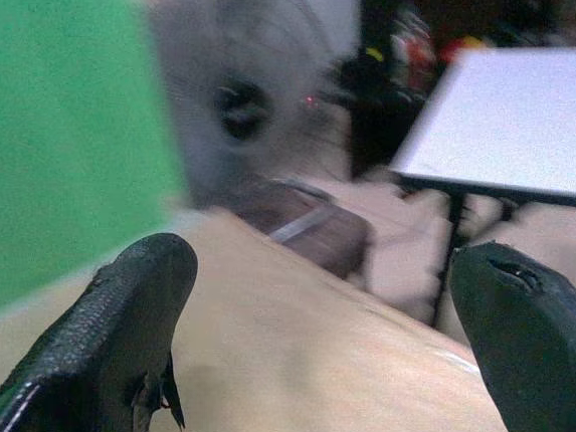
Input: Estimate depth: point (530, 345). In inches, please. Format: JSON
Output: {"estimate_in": 2.8}
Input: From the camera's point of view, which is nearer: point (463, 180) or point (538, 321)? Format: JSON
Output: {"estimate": "point (538, 321)"}
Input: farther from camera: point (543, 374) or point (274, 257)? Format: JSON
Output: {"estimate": "point (274, 257)"}
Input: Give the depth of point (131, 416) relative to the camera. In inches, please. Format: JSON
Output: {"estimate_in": 2.7}
